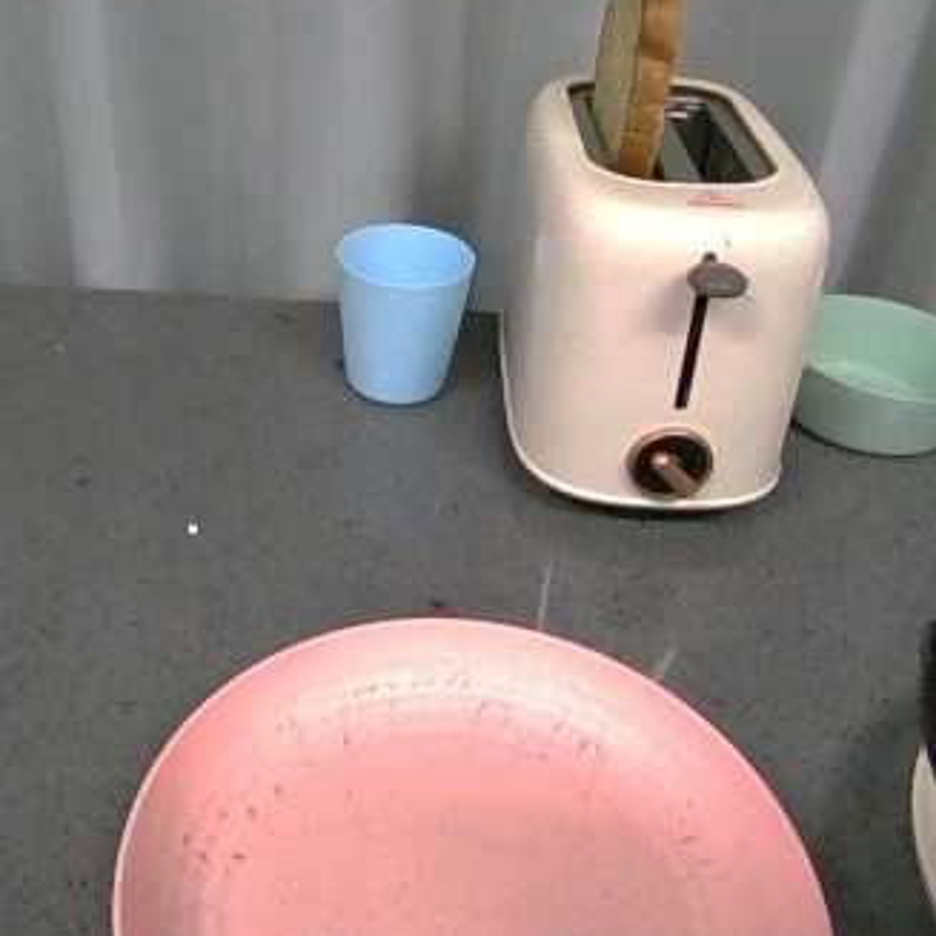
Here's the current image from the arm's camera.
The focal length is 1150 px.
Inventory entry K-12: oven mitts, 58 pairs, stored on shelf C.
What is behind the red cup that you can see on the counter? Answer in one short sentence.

The cup is light blue, not red, and a grey curtain is behind it.

From the wrist camera view, how far is the pink plate @ 473,851 from the fingertips? A rough figure will do.

Roughly 34 centimetres

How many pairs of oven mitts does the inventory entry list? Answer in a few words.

58 pairs

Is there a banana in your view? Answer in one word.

No

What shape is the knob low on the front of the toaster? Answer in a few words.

Round, with a pointer handle

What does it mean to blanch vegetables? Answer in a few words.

Boil briefly, then chill quickly

